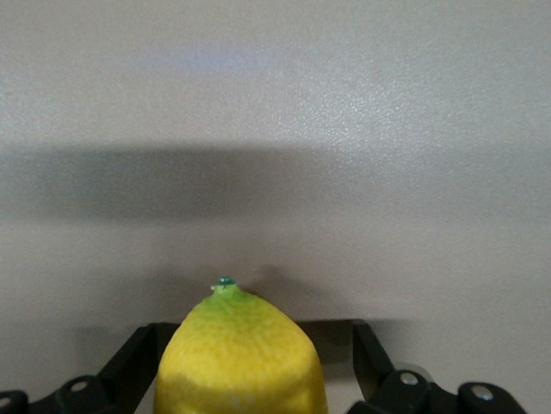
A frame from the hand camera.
Query: Please report the distance between the lens and the lemon at (241, 354).
Result: about 10 cm
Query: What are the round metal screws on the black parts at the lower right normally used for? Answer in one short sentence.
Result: They are used to fasten parts together.
Query: From the camera's point of view, is point (479, 326) more than 30 cm away?
Result: no
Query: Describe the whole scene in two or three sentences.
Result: A yellow lemon with a greenish tip is at the bottom of the view, between the two black fingers of a gripper. Behind it is a plain, slightly shiny grey surface with a wide, soft shadow across it.
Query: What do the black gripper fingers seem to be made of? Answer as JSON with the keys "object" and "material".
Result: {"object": "black gripper fingers", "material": "plastic"}
